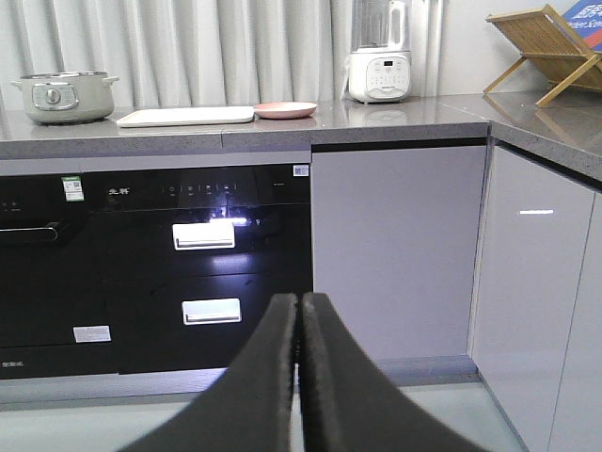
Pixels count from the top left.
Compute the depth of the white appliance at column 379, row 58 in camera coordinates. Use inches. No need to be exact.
61in
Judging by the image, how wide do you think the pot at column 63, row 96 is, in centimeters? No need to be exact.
14cm
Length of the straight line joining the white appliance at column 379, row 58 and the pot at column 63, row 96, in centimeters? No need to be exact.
97cm
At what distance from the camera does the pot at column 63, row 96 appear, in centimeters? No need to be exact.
132cm
